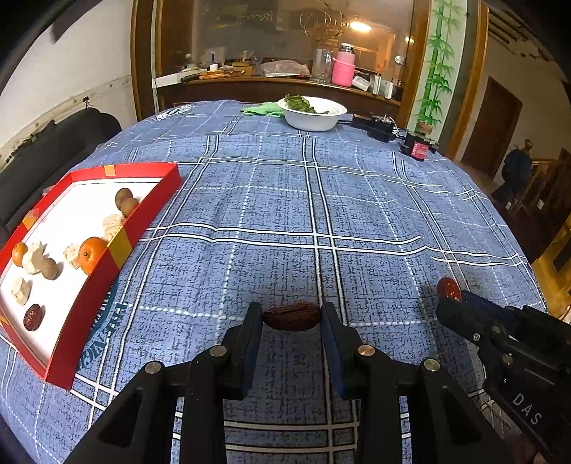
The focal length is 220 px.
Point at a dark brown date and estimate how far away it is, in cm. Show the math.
Location: (300, 316)
Opposite edges: (291, 304), (291, 331)
Size in the image = 331 - 304 = 27 px
Actual size ≈ 1.5 cm
Depth = focal length * actual size / size in the image = 220 * 1.5 / 27 = 12.2 cm
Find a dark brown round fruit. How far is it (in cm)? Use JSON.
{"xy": [124, 193], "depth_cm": 18.5}
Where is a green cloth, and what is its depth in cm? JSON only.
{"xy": [268, 108], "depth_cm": 48.5}
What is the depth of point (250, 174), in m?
0.261
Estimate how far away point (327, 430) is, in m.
0.094
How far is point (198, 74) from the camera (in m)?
0.713
